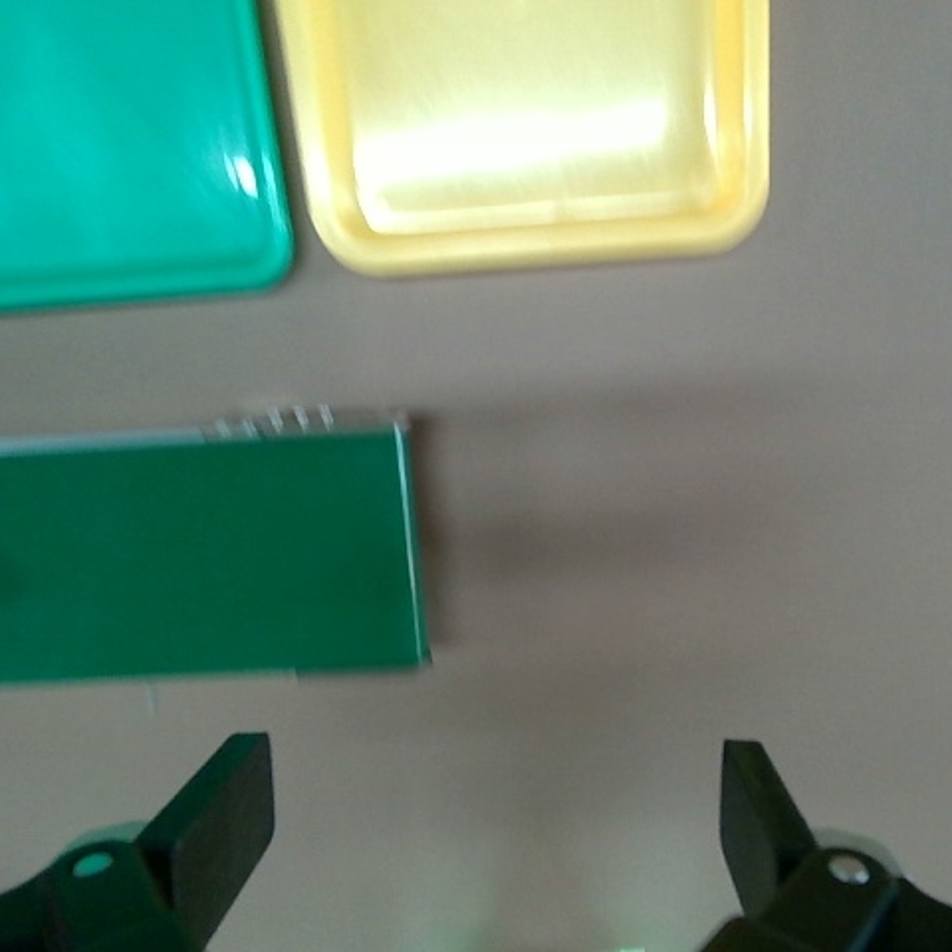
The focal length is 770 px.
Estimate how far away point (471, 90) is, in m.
0.446
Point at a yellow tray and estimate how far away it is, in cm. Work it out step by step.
Location: (480, 133)
Edge pixels: (300, 137), (766, 137)
Apparent span = 766 − 300 = 466 px
Actual span ≈ 26.6 cm
Depth = focal length × actual span / apparent span = 770 × 26.6 / 466 = 44.0 cm
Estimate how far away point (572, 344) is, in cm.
48.6
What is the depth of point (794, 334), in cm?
48.7
